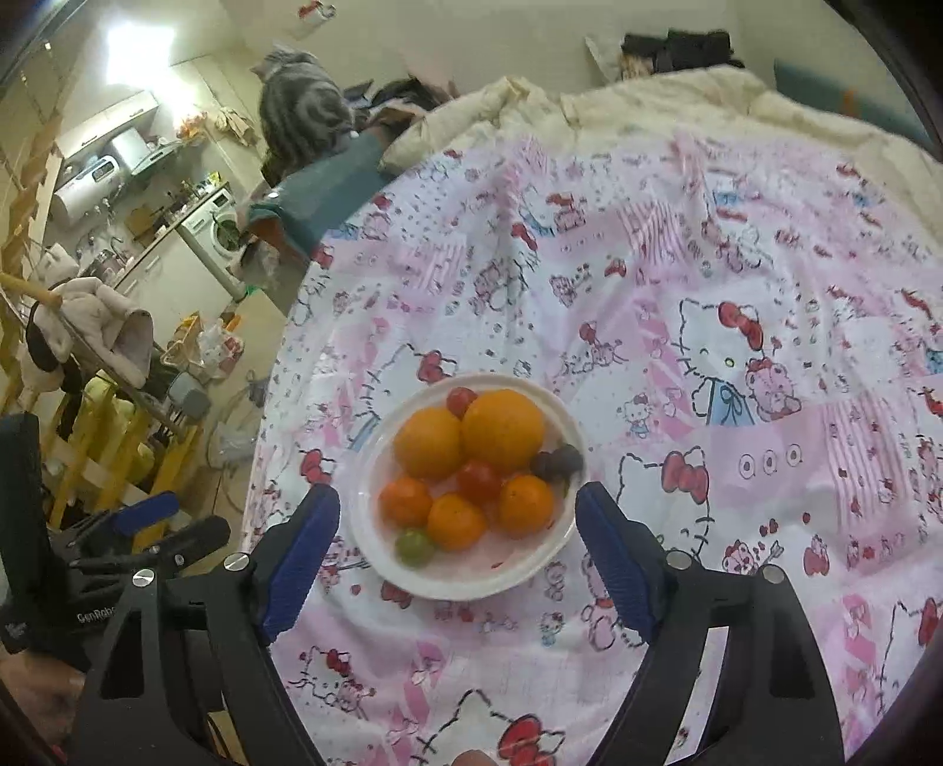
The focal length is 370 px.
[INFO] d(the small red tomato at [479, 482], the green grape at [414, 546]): 69 millimetres.
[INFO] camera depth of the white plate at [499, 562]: 240 millimetres.
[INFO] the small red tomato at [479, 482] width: 34 millimetres.
